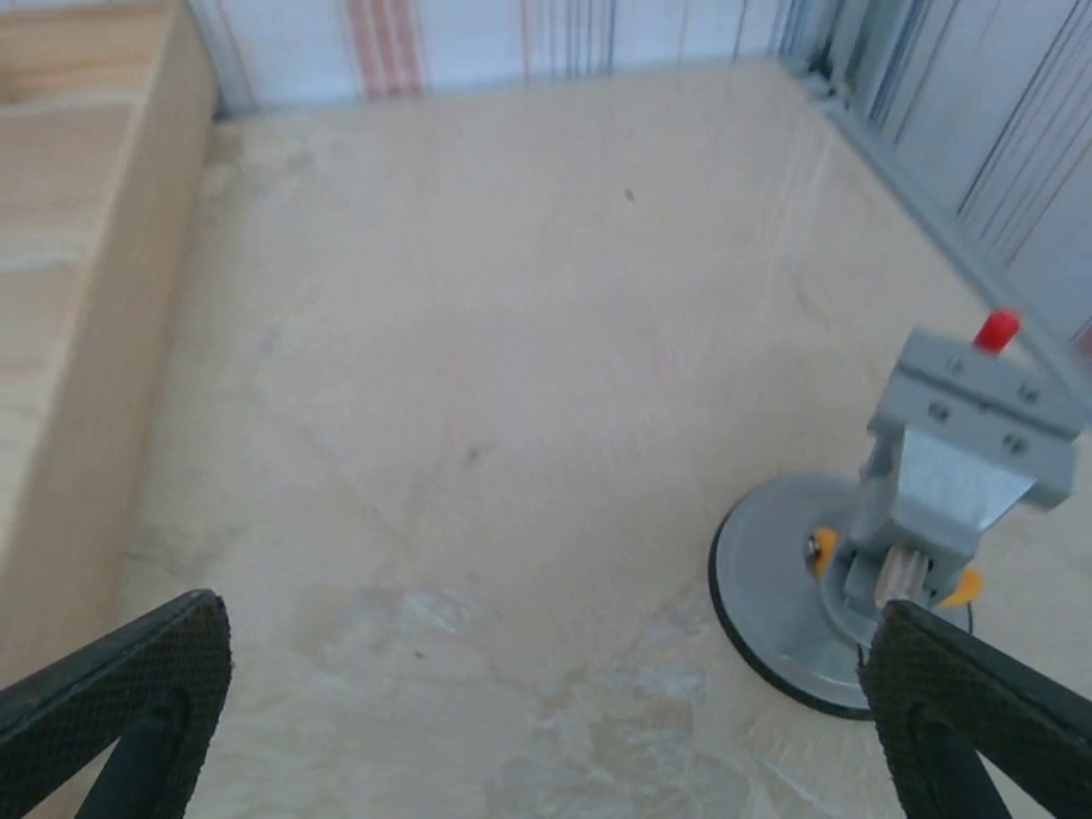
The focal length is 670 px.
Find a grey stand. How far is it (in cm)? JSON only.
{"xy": [973, 430], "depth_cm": 13.7}
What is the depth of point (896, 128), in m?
0.425
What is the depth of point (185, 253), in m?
0.305
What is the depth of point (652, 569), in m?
0.210
